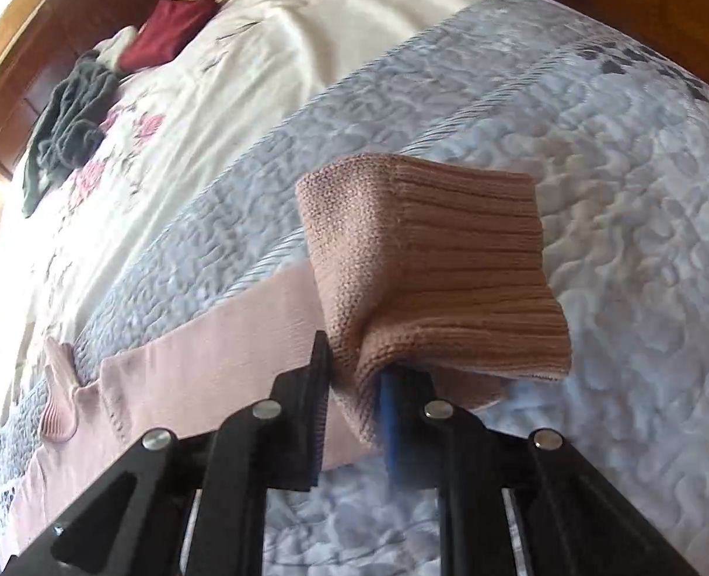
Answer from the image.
Say the depth of pixel (x=489, y=395). Round it.
Answer: 5 inches
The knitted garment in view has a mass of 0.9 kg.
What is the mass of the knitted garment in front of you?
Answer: 0.9 kg
Pixel (x=458, y=45) further away than pixel (x=573, y=218)?
Answer: yes
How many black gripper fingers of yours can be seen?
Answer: Two
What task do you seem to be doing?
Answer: Folding a pink sweater
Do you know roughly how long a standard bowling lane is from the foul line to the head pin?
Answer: A standard bowling lane is about 18 metres (60 feet) from the foul line to the head pin.
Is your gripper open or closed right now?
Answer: Closed
